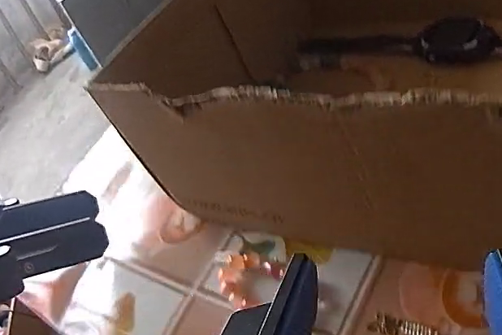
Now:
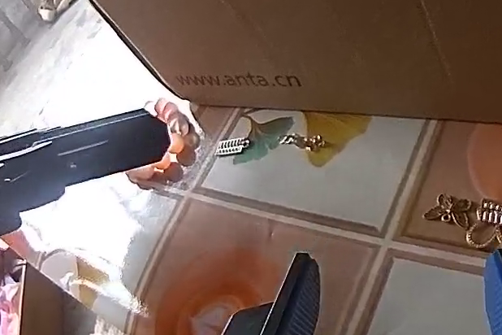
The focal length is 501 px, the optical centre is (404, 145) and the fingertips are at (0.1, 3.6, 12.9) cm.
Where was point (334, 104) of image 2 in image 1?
[307, 235]
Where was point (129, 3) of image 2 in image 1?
[152, 147]
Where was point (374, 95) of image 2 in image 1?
[336, 235]
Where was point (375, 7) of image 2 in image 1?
[336, 189]
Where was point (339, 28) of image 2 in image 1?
[312, 195]
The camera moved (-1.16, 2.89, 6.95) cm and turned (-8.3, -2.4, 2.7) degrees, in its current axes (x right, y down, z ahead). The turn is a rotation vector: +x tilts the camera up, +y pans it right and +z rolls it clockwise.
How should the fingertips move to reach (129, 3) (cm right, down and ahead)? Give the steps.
Same point in image 1: (152, 147)
Lens distortion: too large to triangulate
Depth by eye ≈ 17.7 cm
Right of the camera ≈ -11.3 cm
Down from the camera ≈ -5.8 cm
Offset = (right, down, depth) − fingertips = (-11.3, -5.8, 17.7) − (0.1, 3.6, 12.9) = (-11.4, -9.4, 4.8) cm
If I closed now, would that point be between the fingertips? no
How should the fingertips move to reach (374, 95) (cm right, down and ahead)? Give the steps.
Same point in image 1: (336, 235)
Lens distortion: small
Without the rotation = (336, 235) rotated by (8.3, 2.4, -2.7) degrees = (361, 164)
Shift in y = 164 − 95 = 69 px
Pixels from centre = 164 − 145 = 19 px
Depth = (focal length × move down − pixels from centre × move ahead) / shift = (501 × 2.89 − 19 × 6.95) / 69 = (1447.89 − 132.05) / 69 = 1315.84 / 69 = 19.1 cm
Right of the camera = (x − centre x) × depth / focal length = (374 − 404) × 19.1 / 501 = -1.1 cm
Down from the camera = (y − centre y) × depth / focal length = (95 − 145) × 19.1 / 501 = -1.9 cm
Offset = (right, down, depth) − fingertips = (-1.1, -1.9, 19.1) − (0.1, 3.6, 12.9) = (-1.2, -5.5, 6.2) cm
If I closed now, would that point be between the fingertips? no
